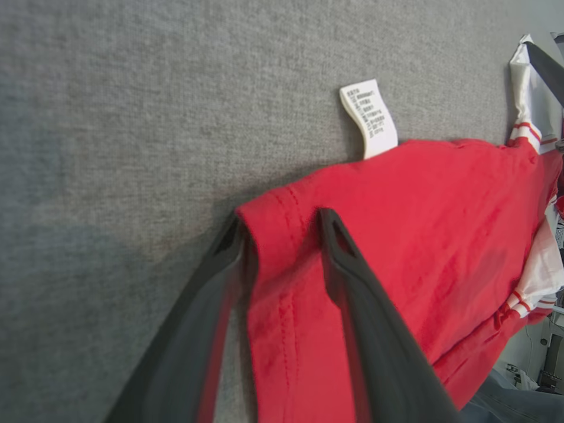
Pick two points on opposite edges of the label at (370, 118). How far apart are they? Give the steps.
Actual span ≈ 3.0 cm
Endpoints: (356, 83), (383, 151)
Span in pixels = √((383 - 356)² + (151 - 83)²) = 73 px
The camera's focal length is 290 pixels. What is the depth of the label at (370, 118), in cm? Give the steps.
Distance = focal length · actual span / span in pixels = 290 · 3.0 / 73 = 11.9 cm
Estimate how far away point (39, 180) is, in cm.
6.3
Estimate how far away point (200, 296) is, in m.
0.07
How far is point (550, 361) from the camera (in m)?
1.70
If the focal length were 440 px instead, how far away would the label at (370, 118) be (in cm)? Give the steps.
Distance = focal length · actual span / span in pixels = 440 · 3.0 / 73 = 18.1 cm
